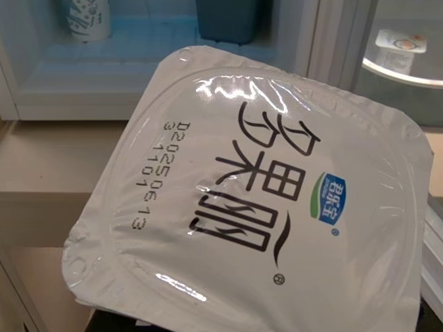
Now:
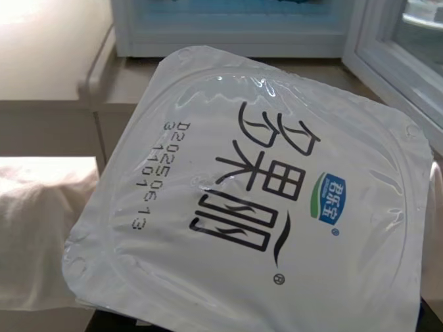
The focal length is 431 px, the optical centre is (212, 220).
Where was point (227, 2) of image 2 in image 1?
[151, 44]
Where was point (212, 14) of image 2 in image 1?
[126, 62]
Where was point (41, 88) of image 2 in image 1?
out of view
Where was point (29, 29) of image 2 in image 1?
out of view
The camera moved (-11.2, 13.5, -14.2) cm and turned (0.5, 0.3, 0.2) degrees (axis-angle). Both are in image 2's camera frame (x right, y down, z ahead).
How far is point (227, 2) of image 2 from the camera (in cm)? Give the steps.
Same point in image 1: (151, 44)
Lens distortion: small
Without the rotation = (151, 44) rotated by (-0.5, -0.3, -0.2) degrees = (148, 48)
Disparity in x = 148 - 227 = -79 px
Pixels from centre = 148 - 212 = -64 px
Depth = (focal length · move right - pixels from centre · move ahead) / disparity = (431 · (-11.2) - (-64) · (-14.2)) / (-79) = (-4827.2 - 908.8) / (-79) = -5736 / (-79) = 72.6 cm
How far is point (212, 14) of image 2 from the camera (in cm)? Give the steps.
Same point in image 1: (126, 62)
Lens distortion: small
Without the rotation = (126, 62) rotated by (-0.5, -0.3, -0.2) degrees = (123, 66)
Disparity in x = 123 - 212 = -89 px
Pixels from centre = 123 - 212 = -89 px
Depth = (focal length · move right - pixels from centre · move ahead) / disparity = (431 · (-11.2) - (-89) · (-14.2)) / (-89) = (-4827.2 - 1263.8) / (-89) = -6091 / (-89) = 68.4 cm
